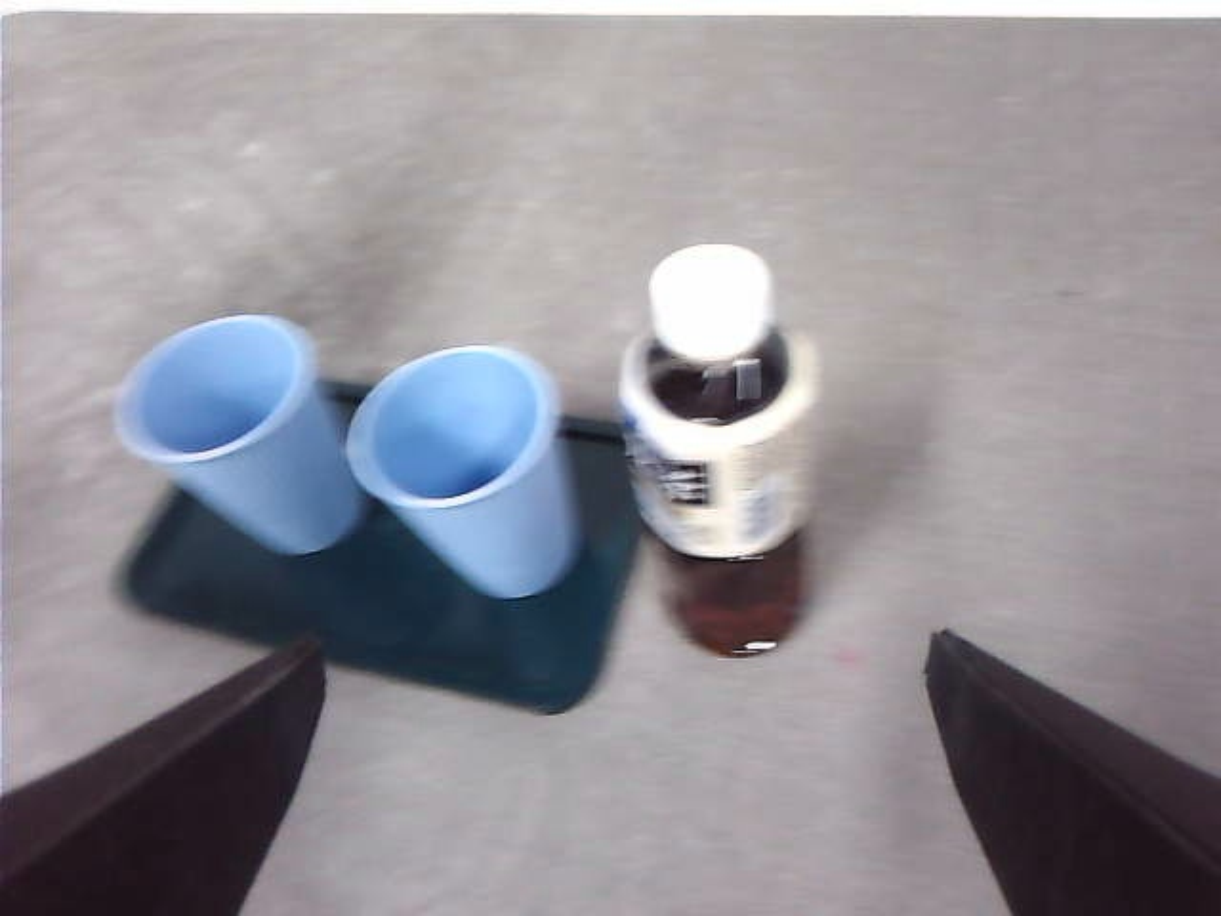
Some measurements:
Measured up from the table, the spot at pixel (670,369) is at 17.9 cm.
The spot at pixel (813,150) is 0.0 cm above the table.
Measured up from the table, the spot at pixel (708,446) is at 16.6 cm.
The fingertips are 26.2 cm off the table.
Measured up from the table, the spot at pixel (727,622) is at 3.5 cm.
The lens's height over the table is 38.0 cm.
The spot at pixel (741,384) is 17.7 cm above the table.
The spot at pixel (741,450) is 16.2 cm above the table.
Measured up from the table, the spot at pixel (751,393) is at 17.5 cm.
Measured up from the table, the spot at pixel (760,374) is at 17.7 cm.
